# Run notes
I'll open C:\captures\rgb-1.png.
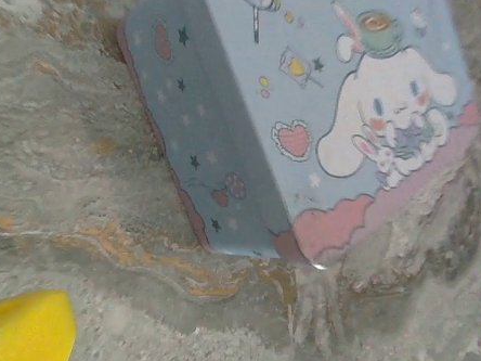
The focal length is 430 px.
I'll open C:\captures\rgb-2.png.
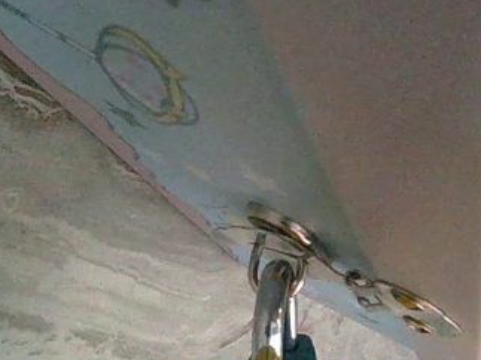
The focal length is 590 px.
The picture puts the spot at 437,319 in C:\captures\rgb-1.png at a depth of 33.0 cm.
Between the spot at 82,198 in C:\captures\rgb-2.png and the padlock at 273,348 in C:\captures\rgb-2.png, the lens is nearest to the padlock at 273,348 in C:\captures\rgb-2.png.
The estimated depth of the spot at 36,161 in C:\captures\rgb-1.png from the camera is 17.5 cm.
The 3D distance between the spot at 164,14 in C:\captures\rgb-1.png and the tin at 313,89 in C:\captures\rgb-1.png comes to 6.3 cm.
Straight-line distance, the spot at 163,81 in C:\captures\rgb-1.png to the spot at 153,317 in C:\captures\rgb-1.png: 10.5 cm.
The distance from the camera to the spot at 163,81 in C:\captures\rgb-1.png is 17.9 cm.
